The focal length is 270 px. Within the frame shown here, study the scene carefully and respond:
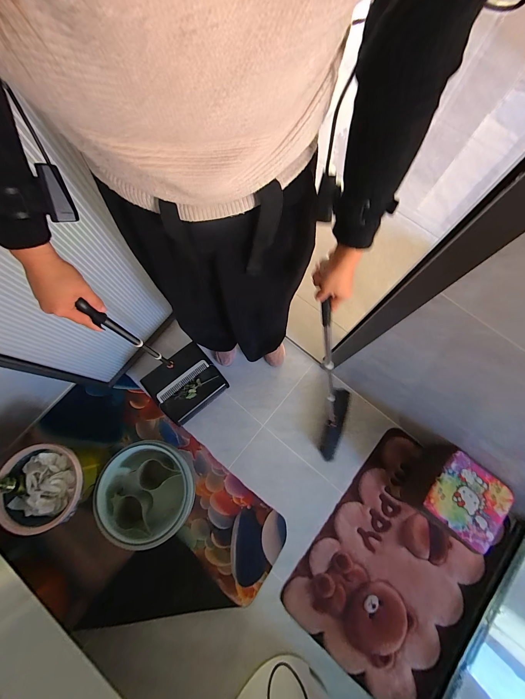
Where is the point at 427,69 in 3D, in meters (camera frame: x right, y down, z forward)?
(0.171, -0.290, 0.283)

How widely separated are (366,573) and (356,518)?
0.198 m

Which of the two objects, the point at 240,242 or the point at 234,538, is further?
the point at 234,538

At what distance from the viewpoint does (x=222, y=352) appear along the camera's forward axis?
1268 millimetres

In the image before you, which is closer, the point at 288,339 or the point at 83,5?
the point at 83,5

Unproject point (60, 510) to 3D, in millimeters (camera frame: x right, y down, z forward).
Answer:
(-680, 543, 921)

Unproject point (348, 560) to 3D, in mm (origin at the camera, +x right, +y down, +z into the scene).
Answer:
(341, 839, 1090)

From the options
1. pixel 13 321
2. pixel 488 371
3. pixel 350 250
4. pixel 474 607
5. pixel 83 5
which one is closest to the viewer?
pixel 83 5

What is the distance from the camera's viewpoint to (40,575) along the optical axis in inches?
42.14

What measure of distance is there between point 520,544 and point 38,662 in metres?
1.635

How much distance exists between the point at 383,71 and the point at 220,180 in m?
0.223

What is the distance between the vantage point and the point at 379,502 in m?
1.146

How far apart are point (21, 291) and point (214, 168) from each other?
25.65 inches

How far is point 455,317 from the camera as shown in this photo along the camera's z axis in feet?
1.709

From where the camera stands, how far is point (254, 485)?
45.10 inches

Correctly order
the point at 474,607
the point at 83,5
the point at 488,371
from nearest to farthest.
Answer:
the point at 83,5, the point at 488,371, the point at 474,607

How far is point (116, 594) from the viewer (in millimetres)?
1104

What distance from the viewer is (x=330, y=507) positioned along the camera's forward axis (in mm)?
1136

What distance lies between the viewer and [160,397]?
107.4 cm

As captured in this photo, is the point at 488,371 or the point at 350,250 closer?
the point at 350,250

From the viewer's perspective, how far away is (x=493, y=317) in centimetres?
45.9

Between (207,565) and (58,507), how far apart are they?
593mm

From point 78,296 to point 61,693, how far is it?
100.6 cm
